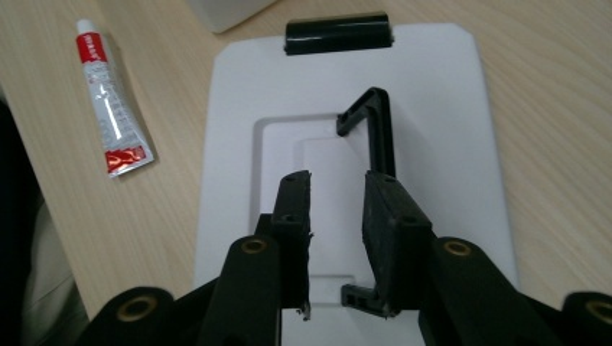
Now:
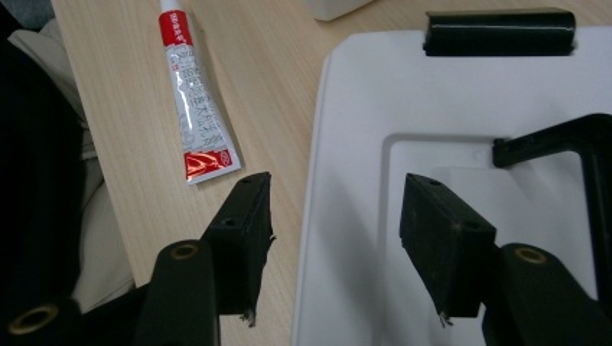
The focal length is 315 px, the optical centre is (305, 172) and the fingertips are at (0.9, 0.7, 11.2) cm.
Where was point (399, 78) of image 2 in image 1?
[266, 75]
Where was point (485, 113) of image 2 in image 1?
[330, 95]
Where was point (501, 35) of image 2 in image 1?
[338, 35]
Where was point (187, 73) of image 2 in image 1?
[103, 85]
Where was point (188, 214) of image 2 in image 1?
[112, 202]
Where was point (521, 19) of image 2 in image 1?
[352, 22]
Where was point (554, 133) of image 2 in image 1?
[358, 105]
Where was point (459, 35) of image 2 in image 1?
[307, 37]
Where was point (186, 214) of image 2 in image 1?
[111, 203]
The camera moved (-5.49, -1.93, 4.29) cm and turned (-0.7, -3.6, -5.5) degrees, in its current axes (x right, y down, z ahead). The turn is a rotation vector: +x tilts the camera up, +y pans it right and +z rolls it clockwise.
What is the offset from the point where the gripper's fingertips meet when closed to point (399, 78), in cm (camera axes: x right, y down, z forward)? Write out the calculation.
In image 1: (266, 75)
Lens distortion: small
Without the rotation = (266, 75) rotated by (0.7, 3.6, 5.5) degrees = (295, 69)
Shift in x = 295 - 399 = -104 px
Pixels from centre = 295 - 305 = -10 px
Depth = (focal length · move right - pixels from centre · move ahead) / shift = (315 · (-5.49) - (-10) · 4.29) / (-104) = (-1729.35 - (-42.9)) / (-104) = -1686.45 / (-104) = 16.2 cm
Right of the camera = (x - centre x) · depth / focal length = (399 - 305) · 16.2 / 315 = 4.8 cm
Down from the camera = (y - centre y) · depth / focal length = (78 - 172) · 16.2 / 315 = -4.8 cm
Offset = (right, down, depth) - fingertips = (4.8, -4.8, 16.2) - (0.9, 0.7, 11.2) = (3.9, -5.5, 5.0) cm
Between the fingers? no
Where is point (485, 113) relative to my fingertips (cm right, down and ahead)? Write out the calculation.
In image 1: (330, 95)
Lens distortion: small
Without the rotation = (330, 95) rotated by (0.7, 3.6, 5.5) degrees = (358, 94)
Shift in x = 358 - 485 = -127 px
Pixels from centre = 358 - 305 = 53 px
Depth = (focal length · move right - pixels from centre · move ahead) / shift = (315 · (-5.49) - 53 · 4.29) / (-127) = (-1729.35 - 227.37) / (-127) = -1956.72 / (-127) = 15.4 cm
Right of the camera = (x - centre x) · depth / focal length = (485 - 305) · 15.4 / 315 = 8.8 cm
Down from the camera = (y - centre y) · depth / focal length = (113 - 172) · 15.4 / 315 = -2.9 cm
Offset = (right, down, depth) - fingertips = (8.8, -2.9, 15.4) - (0.9, 0.7, 11.2) = (7.9, -3.6, 4.2) cm
Between the fingers? no
